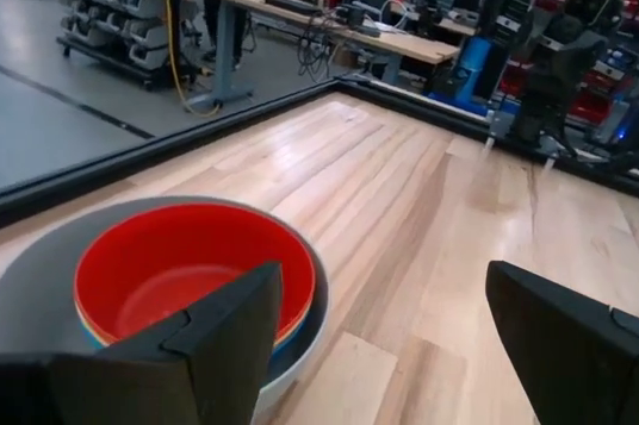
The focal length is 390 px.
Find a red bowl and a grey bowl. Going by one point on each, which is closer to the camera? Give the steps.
Red bowl: at (165, 257), depth ≈ 24.6 cm
Grey bowl: at (30, 318), depth ≈ 17.7 cm
Depths: 17.7 < 24.6
Closer: grey bowl
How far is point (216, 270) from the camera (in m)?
0.259
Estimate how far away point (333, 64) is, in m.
3.393
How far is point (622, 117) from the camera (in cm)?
422.4
